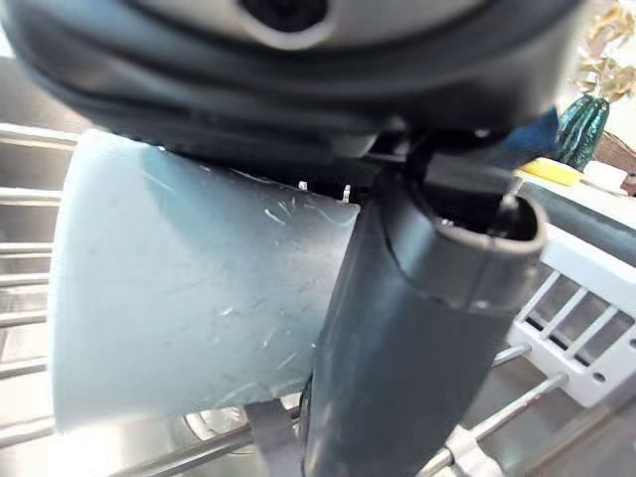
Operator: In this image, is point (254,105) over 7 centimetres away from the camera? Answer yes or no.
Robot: No.
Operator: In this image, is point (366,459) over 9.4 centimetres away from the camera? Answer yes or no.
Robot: No.
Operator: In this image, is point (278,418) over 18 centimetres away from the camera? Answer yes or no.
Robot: No.
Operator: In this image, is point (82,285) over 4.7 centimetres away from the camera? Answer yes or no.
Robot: Yes.
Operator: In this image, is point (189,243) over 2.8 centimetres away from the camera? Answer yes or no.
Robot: Yes.
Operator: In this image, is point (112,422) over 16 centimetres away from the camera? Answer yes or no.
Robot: No.
